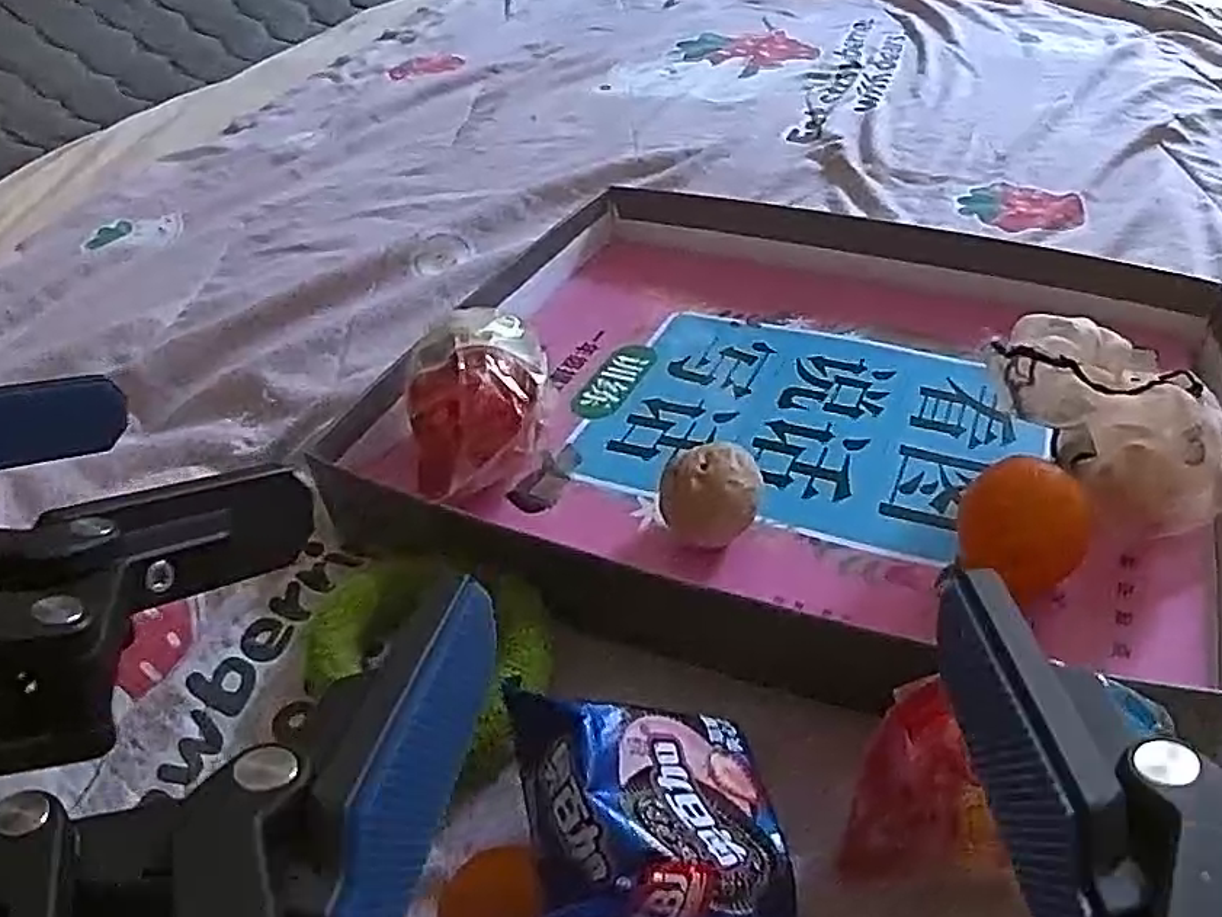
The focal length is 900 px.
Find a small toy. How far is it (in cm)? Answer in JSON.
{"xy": [711, 493], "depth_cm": 26.1}
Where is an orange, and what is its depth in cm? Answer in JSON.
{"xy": [1025, 519], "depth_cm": 23.9}
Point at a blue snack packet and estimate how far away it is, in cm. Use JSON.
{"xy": [654, 827], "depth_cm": 16.1}
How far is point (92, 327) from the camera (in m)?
0.385
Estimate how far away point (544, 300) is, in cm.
40.2
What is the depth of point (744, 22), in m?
0.731
